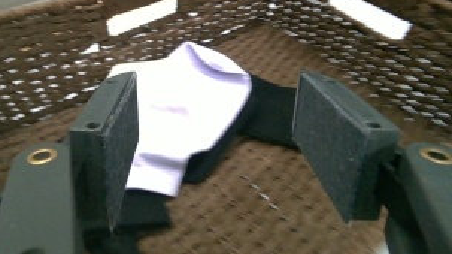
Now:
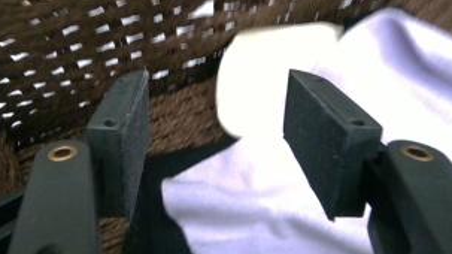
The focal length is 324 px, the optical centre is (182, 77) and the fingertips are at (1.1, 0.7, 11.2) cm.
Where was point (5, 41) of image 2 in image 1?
out of view
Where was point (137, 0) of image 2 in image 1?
[50, 43]
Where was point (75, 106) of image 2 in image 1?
[11, 116]
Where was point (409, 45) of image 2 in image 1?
[198, 57]
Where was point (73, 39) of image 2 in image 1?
[12, 65]
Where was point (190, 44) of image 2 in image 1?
[85, 70]
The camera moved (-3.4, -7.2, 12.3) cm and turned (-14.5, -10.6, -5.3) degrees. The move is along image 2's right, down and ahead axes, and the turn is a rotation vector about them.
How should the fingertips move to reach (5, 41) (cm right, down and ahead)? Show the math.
Match in image 1: out of view, so can't triangulate
Depth ≈ 13.9 cm
Right of the camera = (x - centre x) · depth / focal length = (5 - 182) · 13.9 / 324 = -7.6 cm
Down from the camera = (y - centre y) · depth / focal length = (41 - 77) · 13.9 / 324 = -1.5 cm
Offset = (right, down, depth) - fingertips = (-7.6, -1.5, 13.9) - (1.1, 0.7, 11.2) = (-8.7, -2.2, 2.7) cm
Between the fingers? no
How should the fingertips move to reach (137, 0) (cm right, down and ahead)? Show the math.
Match in image 1: (50, 43)
Lens distortion: small
Without the rotation = (50, 43) rotated by (14.5, 10.6, 5.3) degrees = (117, -49)
Parallax in y = -49 - 0 = -49 px
Pixels from centre = -49 - 77 = -126 px
Depth = (focal length · move down - pixels from centre · move ahead) / parallax = (324 · (-7.2) - (-126) · 12.3) / (-49) = (-2332.8 - (-1549.8)) / (-49) = -783 / (-49) = 16.0 cm
Right of the camera = (x - centre x) · depth / focal length = (137 - 182) · 16.0 / 324 = -2.2 cm
Down from the camera = (y - centre y) · depth / focal length = (0 - 77) · 16.0 / 324 = -3.8 cm
Offset = (right, down, depth) - fingertips = (-2.2, -3.8, 16.0) - (1.1, 0.7, 11.2) = (-3.3, -4.5, 4.8) cm
Between the fingers? no
